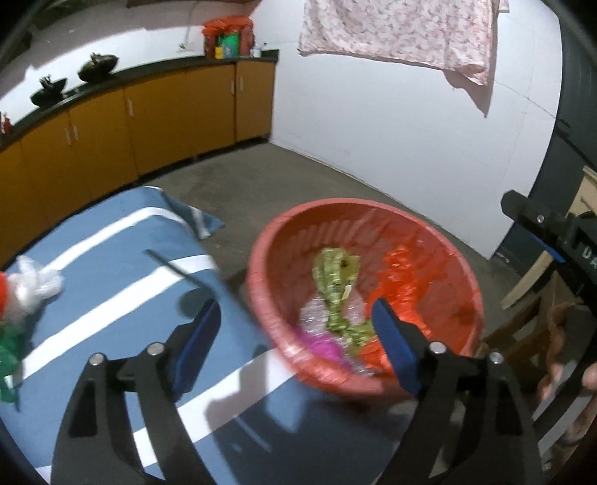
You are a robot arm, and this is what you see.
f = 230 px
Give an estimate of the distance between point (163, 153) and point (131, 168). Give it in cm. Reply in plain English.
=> distance from point (163, 153) to point (131, 168) is roughly 24.8 cm
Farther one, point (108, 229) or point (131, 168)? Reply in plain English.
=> When point (108, 229) and point (131, 168) are compared by camera distance, the farther is point (131, 168).
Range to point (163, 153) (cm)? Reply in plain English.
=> The camera is separated from point (163, 153) by 126.5 cm.
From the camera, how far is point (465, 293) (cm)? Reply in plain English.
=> The photo places point (465, 293) at a depth of 22.9 cm.
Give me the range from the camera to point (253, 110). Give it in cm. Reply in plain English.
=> Point (253, 110) appears at a camera distance of 156.8 cm.
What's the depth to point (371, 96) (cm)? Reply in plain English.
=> In camera coordinates, point (371, 96) has a depth of 109.6 cm.
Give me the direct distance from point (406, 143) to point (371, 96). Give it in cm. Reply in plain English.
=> From point (406, 143) to point (371, 96) it is 35.7 cm.
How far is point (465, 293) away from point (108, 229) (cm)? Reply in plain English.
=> The direct distance between point (465, 293) and point (108, 229) works out to 47.9 cm.
